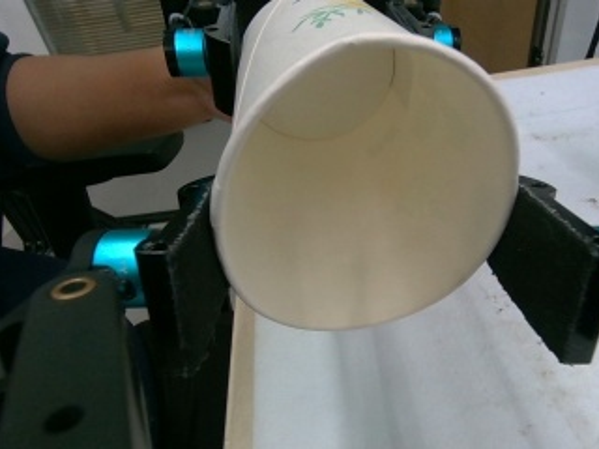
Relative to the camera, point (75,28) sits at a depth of 193.5 cm.
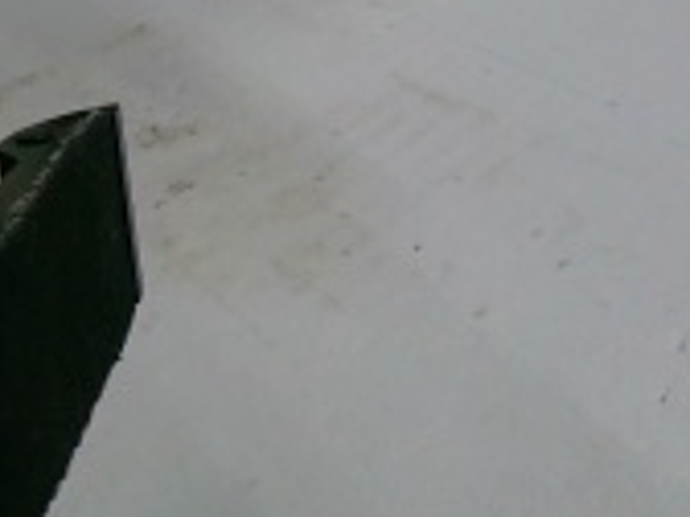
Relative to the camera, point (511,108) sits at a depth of 32.3 cm.
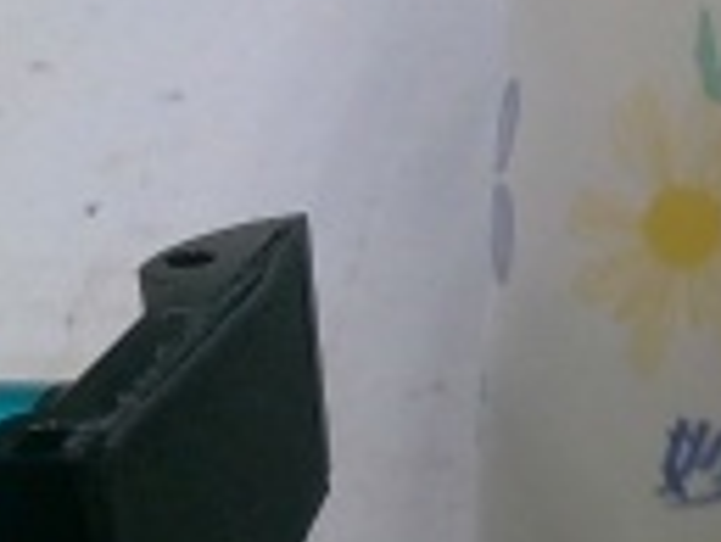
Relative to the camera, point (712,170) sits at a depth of 7.4 cm.
